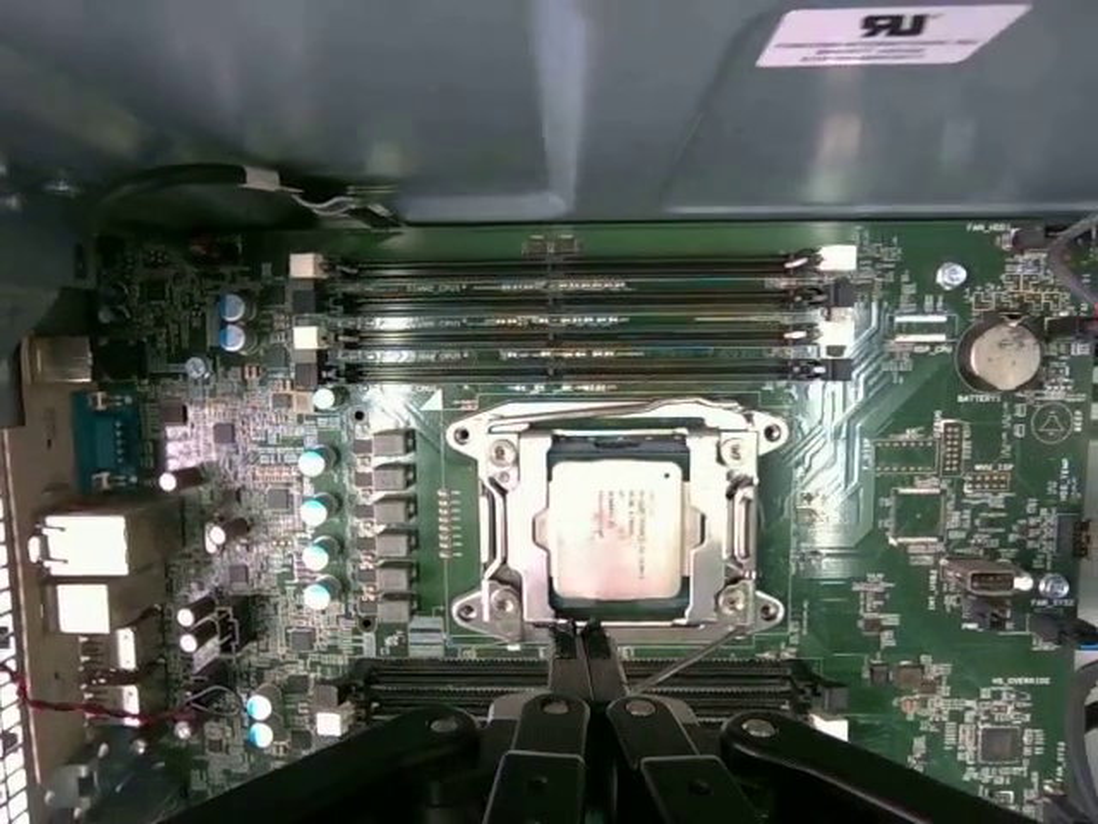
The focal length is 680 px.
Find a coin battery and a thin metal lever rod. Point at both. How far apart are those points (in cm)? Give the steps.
Coin battery: pixel (999, 356), depth ≈ 19.6 cm
Thin metal lever rod: pixel (678, 666), depth ≈ 20.4 cm
Offset in the image plane ≈ 13.1 cm
Depth offset = 20.4 − 19.6 = 0.8 cm
Distance = √(offset in the image plane² + depth offset²) = √(13.1² + 0.8²) = 13.1 cm
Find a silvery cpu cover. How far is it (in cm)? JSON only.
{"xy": [524, 534], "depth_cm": 20.4}
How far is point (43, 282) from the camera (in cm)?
15.6
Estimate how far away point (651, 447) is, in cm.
20.4
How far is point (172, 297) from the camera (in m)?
0.208
